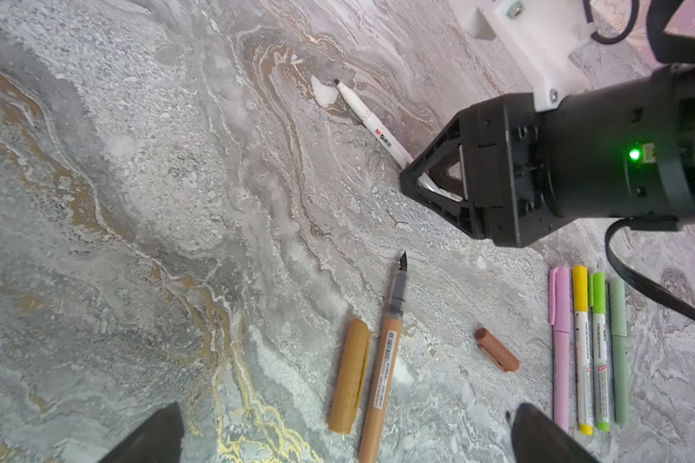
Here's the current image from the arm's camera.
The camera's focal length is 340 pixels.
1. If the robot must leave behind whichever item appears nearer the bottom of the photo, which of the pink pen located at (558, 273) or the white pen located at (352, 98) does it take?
The white pen.
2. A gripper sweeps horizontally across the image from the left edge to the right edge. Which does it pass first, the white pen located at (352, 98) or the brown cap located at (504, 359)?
The white pen.
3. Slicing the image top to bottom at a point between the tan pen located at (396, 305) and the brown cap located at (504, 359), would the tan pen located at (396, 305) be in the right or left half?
Left.
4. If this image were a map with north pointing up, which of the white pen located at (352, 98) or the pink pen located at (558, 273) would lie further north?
The white pen.
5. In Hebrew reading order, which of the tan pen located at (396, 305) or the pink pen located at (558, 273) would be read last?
The tan pen.
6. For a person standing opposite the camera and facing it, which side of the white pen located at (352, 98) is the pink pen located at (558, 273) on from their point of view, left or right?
Left.
